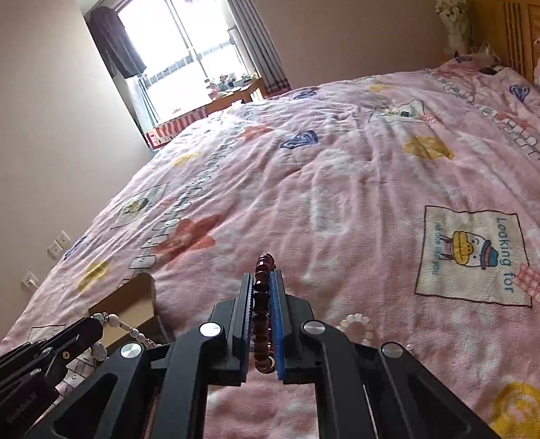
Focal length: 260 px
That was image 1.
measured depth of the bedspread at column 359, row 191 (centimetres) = 46.2
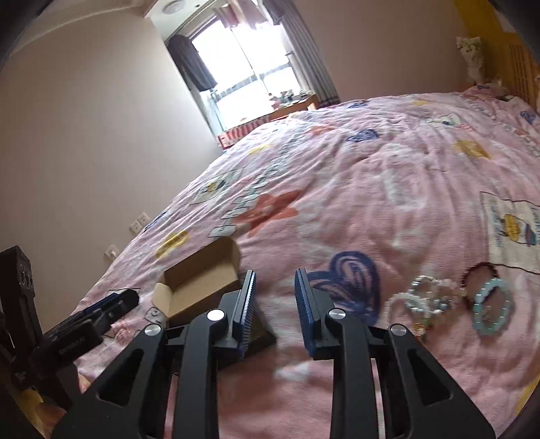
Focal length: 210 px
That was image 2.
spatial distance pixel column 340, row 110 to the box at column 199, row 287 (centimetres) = 111.2
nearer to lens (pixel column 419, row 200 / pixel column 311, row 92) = pixel column 419, row 200
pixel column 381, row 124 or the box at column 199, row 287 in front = box at column 199, row 287
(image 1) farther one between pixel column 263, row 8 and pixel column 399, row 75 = pixel column 263, row 8
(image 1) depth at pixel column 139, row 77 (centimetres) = 253.9
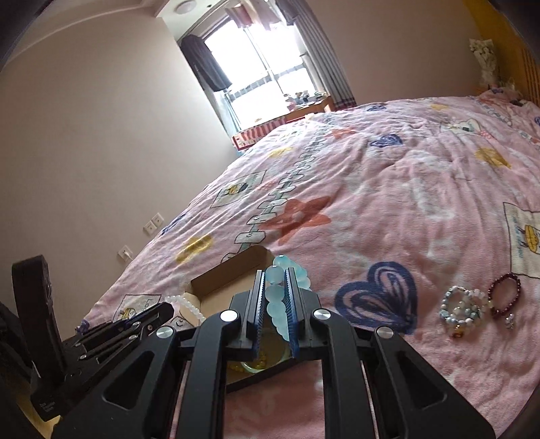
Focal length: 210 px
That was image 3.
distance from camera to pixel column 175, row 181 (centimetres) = 165.7
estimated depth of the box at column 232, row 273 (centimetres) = 38.5
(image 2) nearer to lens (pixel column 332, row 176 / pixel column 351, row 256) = pixel column 351, row 256
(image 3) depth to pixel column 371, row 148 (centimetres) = 60.0
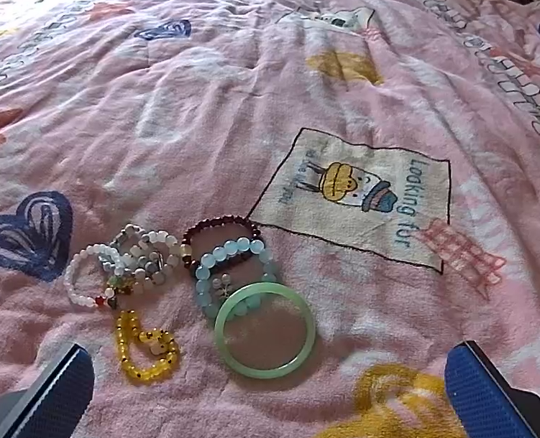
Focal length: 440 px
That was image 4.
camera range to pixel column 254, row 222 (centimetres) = 40.8
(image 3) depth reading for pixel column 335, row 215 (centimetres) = 41.3
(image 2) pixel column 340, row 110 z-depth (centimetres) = 99.6
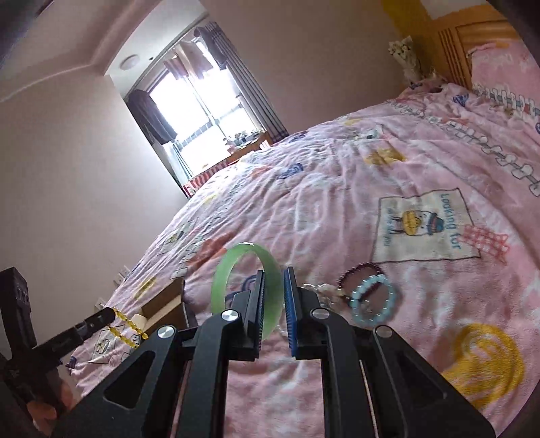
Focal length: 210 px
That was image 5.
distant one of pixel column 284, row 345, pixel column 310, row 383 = pixel column 284, row 345
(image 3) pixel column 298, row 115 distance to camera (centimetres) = 189.0
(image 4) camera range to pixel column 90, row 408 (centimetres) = 27.3
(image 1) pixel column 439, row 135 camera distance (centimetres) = 52.6
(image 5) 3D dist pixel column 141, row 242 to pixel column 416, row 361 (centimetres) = 209.6
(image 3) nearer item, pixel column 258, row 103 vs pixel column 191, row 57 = pixel column 191, row 57
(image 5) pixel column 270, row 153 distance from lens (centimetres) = 121.9
